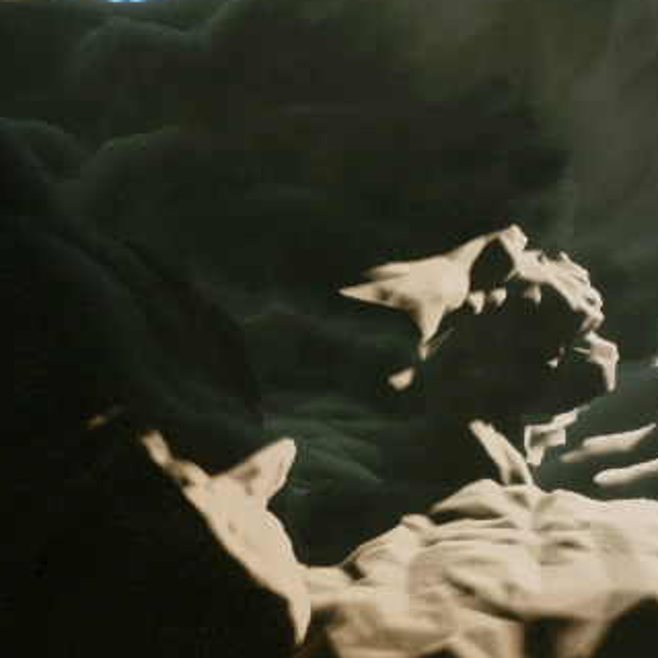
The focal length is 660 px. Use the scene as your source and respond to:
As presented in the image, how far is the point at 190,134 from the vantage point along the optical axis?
15.4 meters

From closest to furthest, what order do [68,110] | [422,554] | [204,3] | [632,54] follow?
1. [422,554]
2. [632,54]
3. [68,110]
4. [204,3]

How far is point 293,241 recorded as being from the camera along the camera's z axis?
11.8m

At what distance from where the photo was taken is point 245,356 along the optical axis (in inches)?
552

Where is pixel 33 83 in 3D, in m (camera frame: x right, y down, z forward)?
(-11.65, -9.84, 26.66)

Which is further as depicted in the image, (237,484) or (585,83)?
(585,83)

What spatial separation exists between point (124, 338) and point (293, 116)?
360 inches

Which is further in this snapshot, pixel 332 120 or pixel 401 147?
pixel 332 120

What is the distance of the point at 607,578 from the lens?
9.55 meters

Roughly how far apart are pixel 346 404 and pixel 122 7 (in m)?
26.1

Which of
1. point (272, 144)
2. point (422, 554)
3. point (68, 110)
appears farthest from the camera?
point (68, 110)

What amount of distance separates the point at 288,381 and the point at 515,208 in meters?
7.35

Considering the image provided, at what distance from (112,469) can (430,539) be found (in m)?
5.99

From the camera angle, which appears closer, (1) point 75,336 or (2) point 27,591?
(1) point 75,336

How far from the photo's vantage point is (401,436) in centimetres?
1573

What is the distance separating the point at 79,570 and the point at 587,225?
76.2ft

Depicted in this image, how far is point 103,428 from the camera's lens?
9.01 m

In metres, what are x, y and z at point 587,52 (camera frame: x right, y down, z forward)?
(7.74, -8.29, 18.78)

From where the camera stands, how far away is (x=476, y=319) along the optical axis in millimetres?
15204

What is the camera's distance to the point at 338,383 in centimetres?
1375

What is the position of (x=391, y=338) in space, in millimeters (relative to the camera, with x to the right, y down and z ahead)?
(1278, 160, 13043)

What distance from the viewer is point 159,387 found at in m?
9.81

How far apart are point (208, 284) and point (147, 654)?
7.09m
